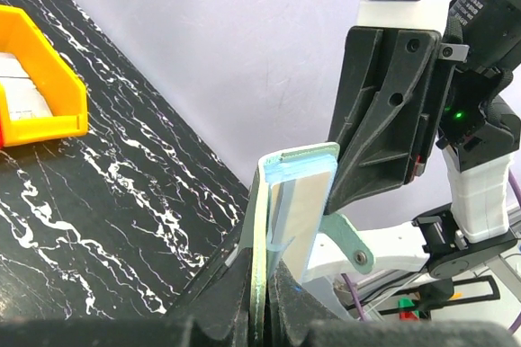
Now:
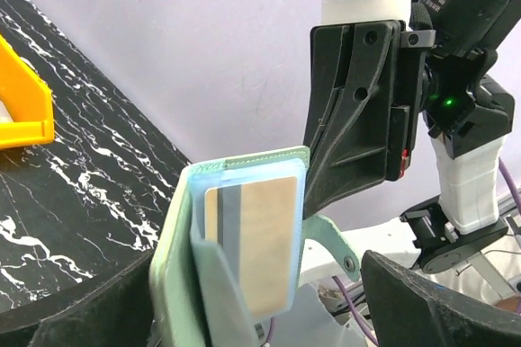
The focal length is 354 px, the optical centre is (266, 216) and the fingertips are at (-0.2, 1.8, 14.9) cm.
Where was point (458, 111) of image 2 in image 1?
[467, 125]
